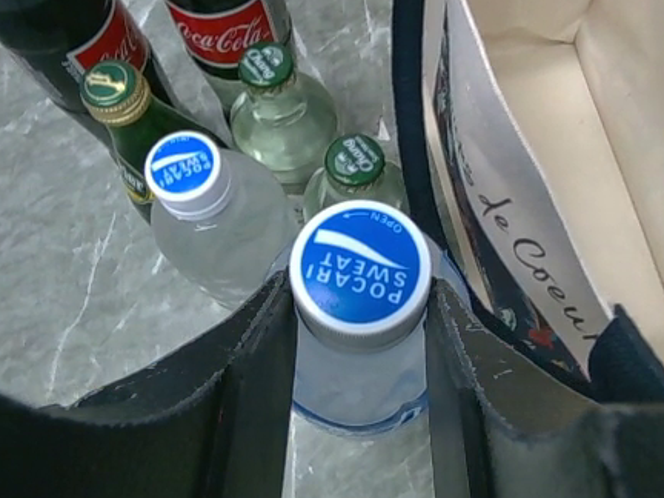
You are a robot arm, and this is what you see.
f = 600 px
Q1. Distance from camera to pixel column 49, row 252 minus distance to pixel column 248, row 432: what is it?
Options: 1.61 m | 3.37 m | 0.77 m | 0.36 m
A1. 0.36 m

Q2. Please tell me the depth of the Pocari Sweat bottle seen at column 361, row 277 as seen from the camera.
Options: 0.12 m | 0.08 m
A2. 0.12 m

Q3. How far into the scene is pixel column 584, row 286, counting from the camera?
Options: 0.17 m | 0.36 m
A3. 0.17 m

